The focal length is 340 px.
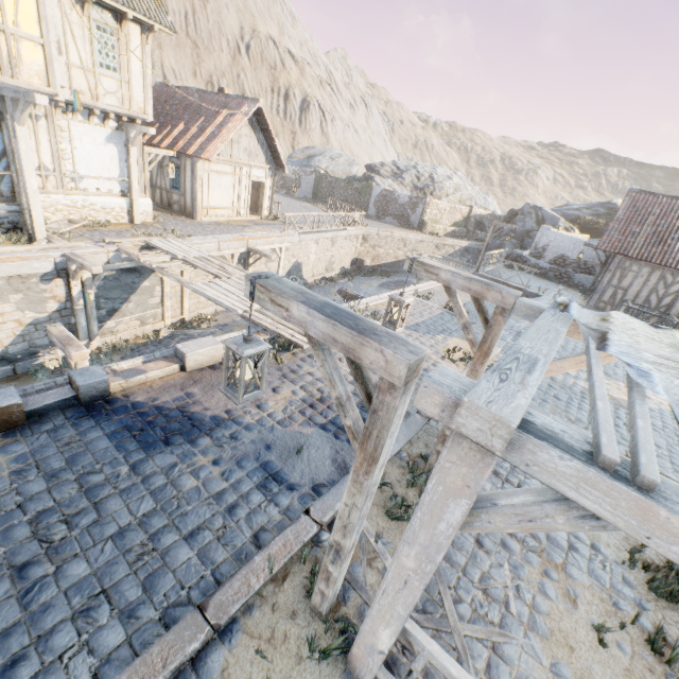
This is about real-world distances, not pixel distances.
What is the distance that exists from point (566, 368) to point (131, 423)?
5.79 m

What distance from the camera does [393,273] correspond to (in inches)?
1178

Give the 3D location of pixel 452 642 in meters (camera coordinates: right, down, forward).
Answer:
(1.12, 3.00, 3.36)

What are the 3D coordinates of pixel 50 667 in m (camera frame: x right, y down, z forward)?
(-2.26, 2.57, 2.66)

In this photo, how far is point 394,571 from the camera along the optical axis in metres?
2.37

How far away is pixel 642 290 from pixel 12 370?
25294mm

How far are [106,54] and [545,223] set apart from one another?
112 feet

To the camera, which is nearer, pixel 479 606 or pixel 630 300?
pixel 479 606

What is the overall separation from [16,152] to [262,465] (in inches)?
437

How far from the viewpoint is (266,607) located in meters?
3.30

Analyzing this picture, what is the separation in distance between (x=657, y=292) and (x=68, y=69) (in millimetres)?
25161

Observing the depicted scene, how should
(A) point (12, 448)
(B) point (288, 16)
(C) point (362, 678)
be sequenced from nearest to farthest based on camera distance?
(C) point (362, 678), (A) point (12, 448), (B) point (288, 16)

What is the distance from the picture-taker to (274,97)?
194 ft

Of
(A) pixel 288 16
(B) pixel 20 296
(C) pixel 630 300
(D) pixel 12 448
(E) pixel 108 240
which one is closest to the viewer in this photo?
(D) pixel 12 448

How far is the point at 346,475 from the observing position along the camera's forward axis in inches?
191

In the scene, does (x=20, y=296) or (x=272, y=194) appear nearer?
(x=20, y=296)

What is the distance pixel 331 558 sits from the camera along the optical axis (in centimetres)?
294

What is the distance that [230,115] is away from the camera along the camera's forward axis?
16.9m

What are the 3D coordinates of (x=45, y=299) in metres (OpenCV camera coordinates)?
(-8.56, -1.16, 9.88)

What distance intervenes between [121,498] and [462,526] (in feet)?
12.7

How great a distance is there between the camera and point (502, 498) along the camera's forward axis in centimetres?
188

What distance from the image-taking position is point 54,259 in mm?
9688

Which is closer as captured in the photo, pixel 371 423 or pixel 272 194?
pixel 371 423
